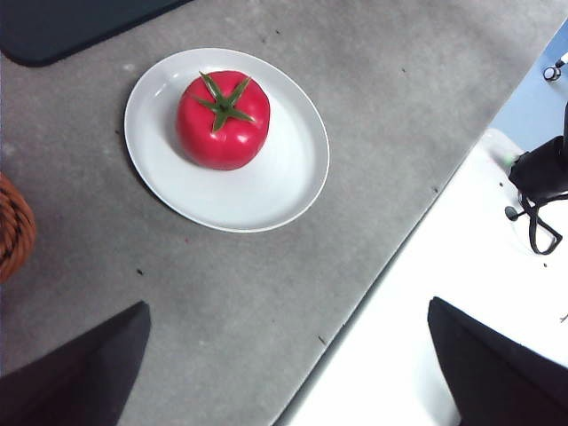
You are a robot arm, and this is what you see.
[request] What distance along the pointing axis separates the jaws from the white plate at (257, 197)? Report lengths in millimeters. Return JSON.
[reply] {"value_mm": 248}
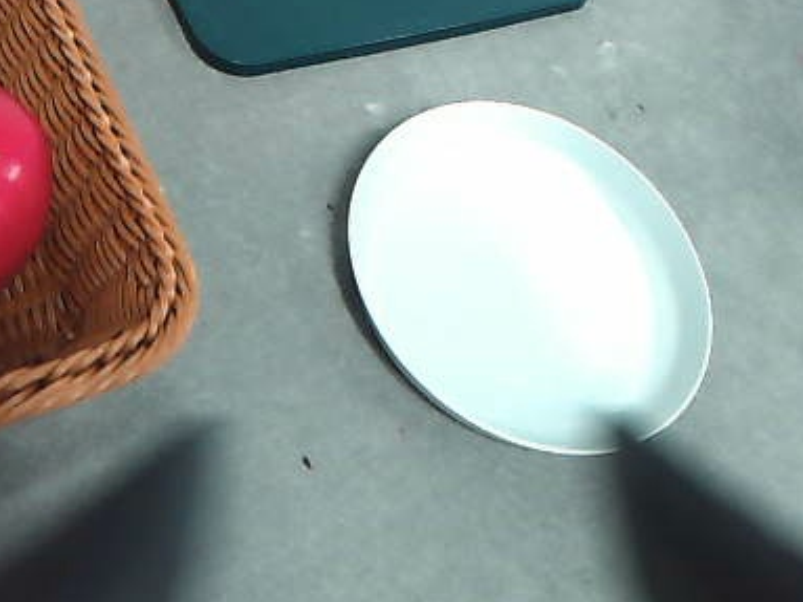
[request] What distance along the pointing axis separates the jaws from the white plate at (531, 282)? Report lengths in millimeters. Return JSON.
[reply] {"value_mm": 316}
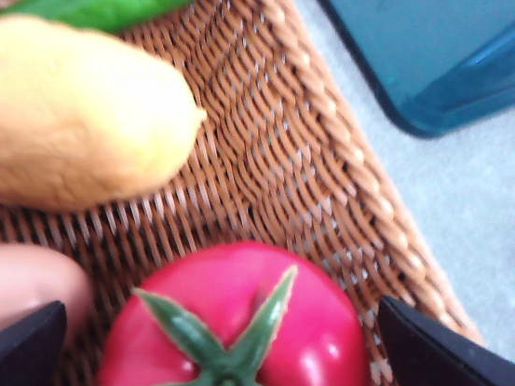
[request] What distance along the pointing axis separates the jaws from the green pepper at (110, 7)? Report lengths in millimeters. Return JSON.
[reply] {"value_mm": 84}
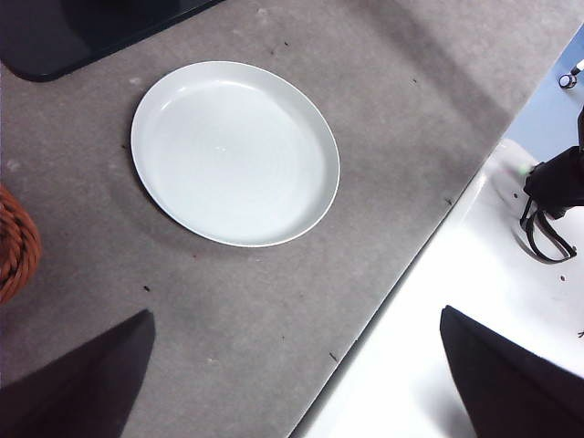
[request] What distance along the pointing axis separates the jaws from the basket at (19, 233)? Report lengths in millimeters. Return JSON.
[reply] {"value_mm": 118}
